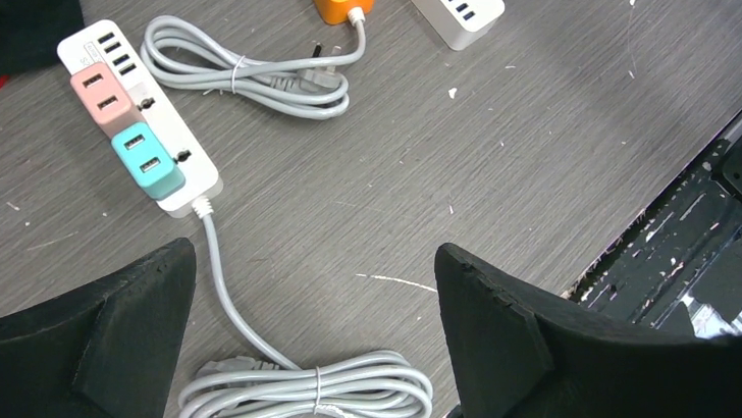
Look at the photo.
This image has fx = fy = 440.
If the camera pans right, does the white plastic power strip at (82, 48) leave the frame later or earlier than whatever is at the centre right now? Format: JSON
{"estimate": "earlier"}
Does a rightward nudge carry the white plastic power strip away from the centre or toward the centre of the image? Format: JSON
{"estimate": "toward the centre"}
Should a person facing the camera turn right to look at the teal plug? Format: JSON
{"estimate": "yes"}
